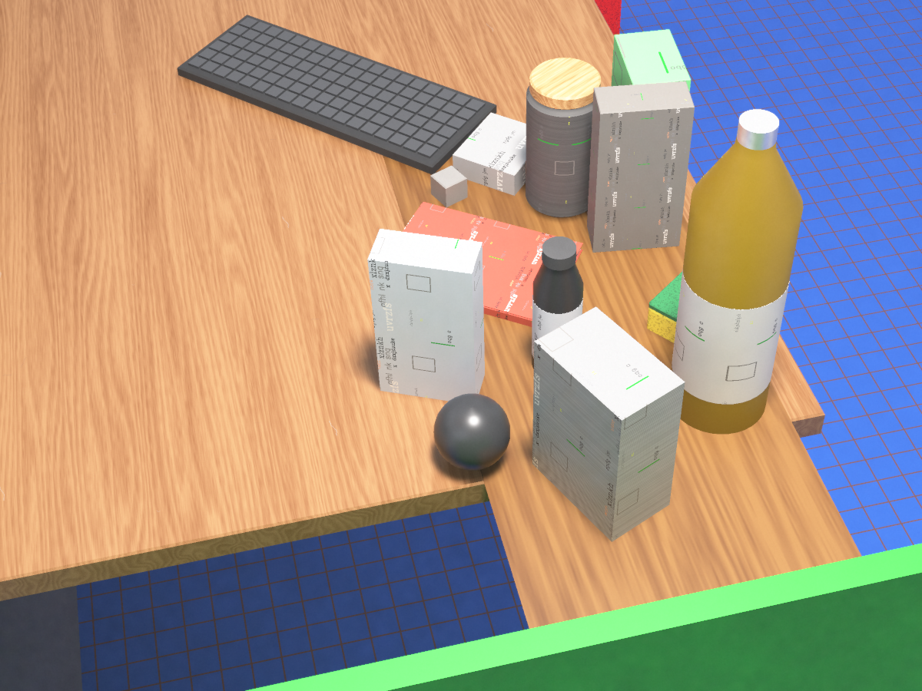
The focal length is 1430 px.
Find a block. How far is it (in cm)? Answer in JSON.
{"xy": [449, 186], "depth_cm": 148.3}
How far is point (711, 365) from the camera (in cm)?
121.5
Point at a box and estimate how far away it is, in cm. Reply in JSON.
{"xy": [638, 165], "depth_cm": 136.9}
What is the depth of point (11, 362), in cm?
135.9
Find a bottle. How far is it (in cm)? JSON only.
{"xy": [736, 279], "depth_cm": 114.1}
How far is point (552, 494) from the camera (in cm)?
123.1
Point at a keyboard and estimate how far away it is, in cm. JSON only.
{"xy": [339, 93], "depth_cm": 162.0}
